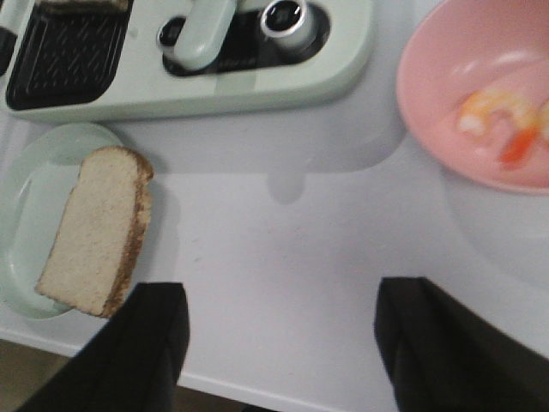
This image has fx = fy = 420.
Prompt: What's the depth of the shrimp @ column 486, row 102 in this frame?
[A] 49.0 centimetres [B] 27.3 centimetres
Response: B

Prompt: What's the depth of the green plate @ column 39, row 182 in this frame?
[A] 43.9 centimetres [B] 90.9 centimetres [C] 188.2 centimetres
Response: A

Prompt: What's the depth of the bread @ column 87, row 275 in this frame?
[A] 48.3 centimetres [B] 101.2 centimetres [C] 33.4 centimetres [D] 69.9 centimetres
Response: C

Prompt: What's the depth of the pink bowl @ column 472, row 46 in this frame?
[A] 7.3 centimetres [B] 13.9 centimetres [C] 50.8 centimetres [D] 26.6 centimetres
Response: D

